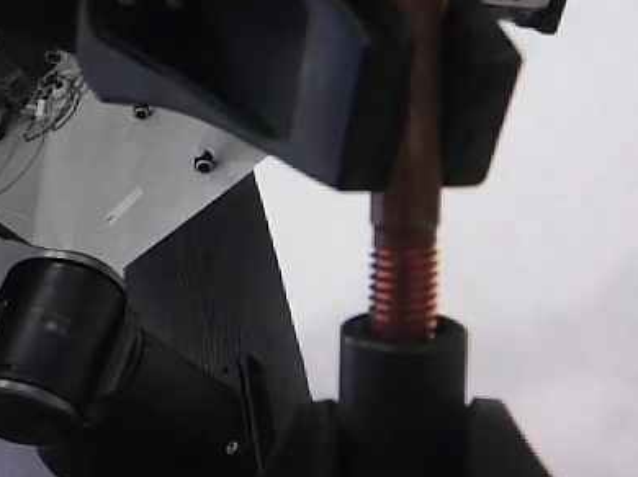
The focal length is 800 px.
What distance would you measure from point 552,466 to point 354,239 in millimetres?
239

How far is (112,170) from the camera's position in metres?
3.114

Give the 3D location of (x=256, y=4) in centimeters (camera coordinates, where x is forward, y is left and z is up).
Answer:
(12.0, 0.9, 3.5)

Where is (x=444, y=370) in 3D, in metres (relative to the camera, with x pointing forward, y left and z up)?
(0.106, -0.017, -0.017)

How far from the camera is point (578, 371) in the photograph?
1.297 feet

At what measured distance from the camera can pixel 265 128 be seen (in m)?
0.123

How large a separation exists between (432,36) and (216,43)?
1.79 inches

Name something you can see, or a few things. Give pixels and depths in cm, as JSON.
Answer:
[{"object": "bolt", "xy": [413, 100], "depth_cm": 10.3}, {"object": "black sleeve", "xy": [403, 463], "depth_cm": 10.5}]

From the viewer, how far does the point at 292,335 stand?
0.554 metres

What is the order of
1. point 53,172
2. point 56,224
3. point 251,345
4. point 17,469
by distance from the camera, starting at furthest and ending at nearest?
1. point 53,172
2. point 56,224
3. point 17,469
4. point 251,345

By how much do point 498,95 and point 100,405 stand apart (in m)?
0.391

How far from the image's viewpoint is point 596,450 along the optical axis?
36.6cm

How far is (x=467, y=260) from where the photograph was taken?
1.606 feet

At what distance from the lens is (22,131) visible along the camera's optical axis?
4090 mm

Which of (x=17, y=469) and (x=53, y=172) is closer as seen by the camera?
(x=17, y=469)

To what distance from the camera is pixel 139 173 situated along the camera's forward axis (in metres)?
2.939

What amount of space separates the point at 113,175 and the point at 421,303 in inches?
120.94

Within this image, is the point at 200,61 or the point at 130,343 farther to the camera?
the point at 130,343
